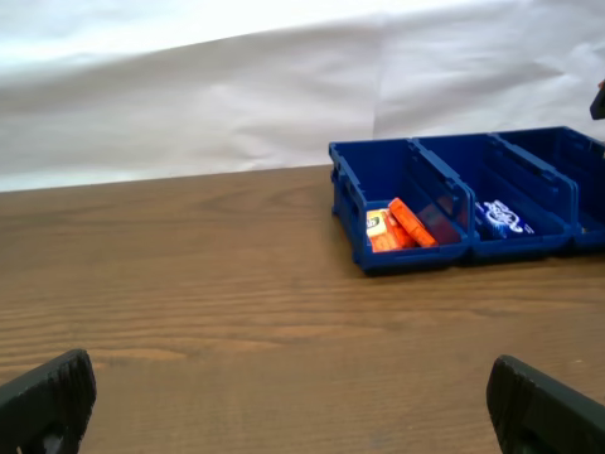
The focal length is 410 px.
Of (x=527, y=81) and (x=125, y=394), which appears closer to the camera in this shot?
(x=125, y=394)

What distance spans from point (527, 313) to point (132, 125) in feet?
1.71

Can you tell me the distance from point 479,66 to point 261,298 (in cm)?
46.5

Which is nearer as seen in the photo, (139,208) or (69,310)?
(69,310)

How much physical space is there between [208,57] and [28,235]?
0.32 m

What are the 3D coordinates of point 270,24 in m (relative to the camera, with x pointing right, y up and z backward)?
(-0.041, 0.258, -0.518)

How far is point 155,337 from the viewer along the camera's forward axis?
1.091 ft

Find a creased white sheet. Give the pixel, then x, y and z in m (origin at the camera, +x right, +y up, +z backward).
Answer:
(203, 88), at (-0.134, 0.187, -0.547)

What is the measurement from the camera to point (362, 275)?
0.40 m

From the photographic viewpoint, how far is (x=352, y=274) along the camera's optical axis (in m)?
0.40

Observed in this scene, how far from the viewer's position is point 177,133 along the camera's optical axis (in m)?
0.57

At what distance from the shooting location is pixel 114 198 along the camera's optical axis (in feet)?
1.80

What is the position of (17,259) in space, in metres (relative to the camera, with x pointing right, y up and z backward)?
(-0.312, -0.035, -0.429)

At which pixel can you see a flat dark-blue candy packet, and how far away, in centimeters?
(503, 217), 42.9 centimeters

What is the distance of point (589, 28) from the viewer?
59.0cm

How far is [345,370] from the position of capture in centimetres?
30.4

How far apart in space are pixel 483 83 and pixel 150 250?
515 millimetres

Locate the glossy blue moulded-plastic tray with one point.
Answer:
(411,261)

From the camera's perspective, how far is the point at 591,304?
1.184 feet

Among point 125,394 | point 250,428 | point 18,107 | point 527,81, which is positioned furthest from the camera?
point 527,81
